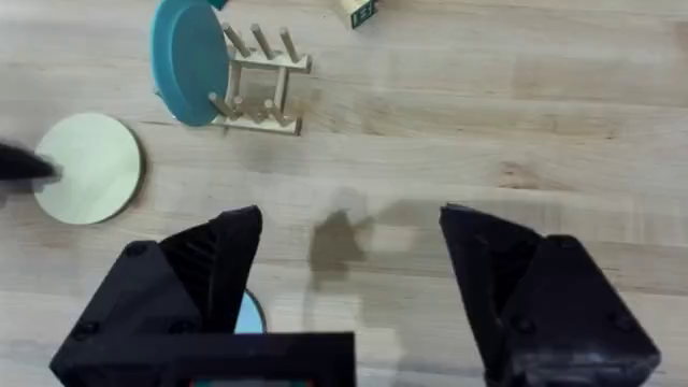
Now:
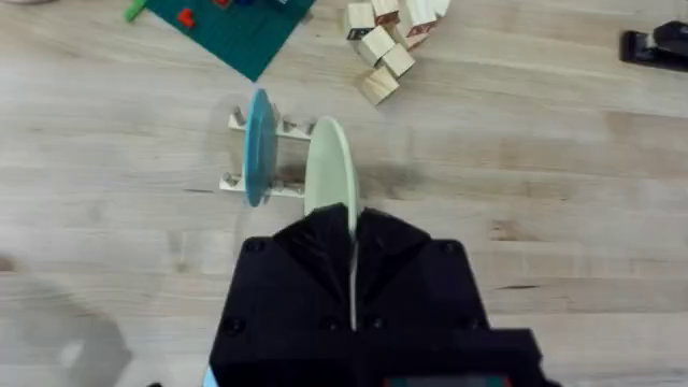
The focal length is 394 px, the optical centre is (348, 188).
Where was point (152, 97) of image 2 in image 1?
[119, 30]
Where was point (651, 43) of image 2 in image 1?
out of view
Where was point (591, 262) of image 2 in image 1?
[654, 223]
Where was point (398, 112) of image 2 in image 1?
[381, 34]
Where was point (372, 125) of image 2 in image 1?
[349, 50]
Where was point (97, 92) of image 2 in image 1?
[69, 28]
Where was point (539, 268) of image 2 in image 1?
[570, 226]
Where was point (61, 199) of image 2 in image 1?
[30, 131]
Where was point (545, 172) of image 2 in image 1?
[580, 102]
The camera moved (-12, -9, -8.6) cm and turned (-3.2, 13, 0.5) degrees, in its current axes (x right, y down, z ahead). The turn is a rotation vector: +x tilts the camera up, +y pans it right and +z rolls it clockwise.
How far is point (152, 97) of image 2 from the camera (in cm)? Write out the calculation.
Same point in image 1: (119, 30)
Lens distortion: small
Corrected for the turn = (119, 30) rotated by (3.2, -13, -0.5) degrees = (-33, -26)
Disparity in x = -33 - 152 = -185 px
Pixels from centre = -33 - 348 = -381 px
Depth = (focal length * move right - pixels from centre * move ahead) / disparity = (394 * (-12) - (-381) * (-8.6)) / (-185) = (-4728 - 3276.6) / (-185) = -8004.6 / (-185) = 43.3 cm
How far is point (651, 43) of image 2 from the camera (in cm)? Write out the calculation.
Same point in image 1: out of view, so can't triangulate
Depth by eye: about 53.5 cm
